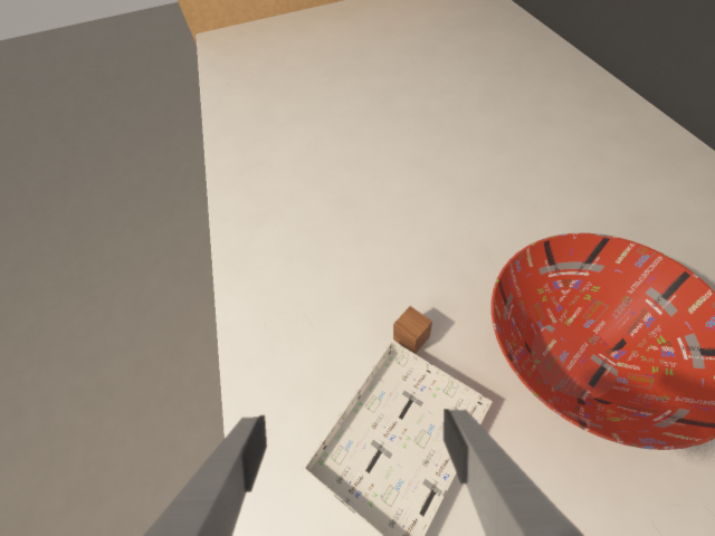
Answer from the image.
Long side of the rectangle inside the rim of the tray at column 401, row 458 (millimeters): 163
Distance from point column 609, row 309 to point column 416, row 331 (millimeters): 233
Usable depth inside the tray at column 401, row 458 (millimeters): 26
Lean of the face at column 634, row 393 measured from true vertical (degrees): 37
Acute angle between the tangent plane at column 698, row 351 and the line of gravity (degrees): 33
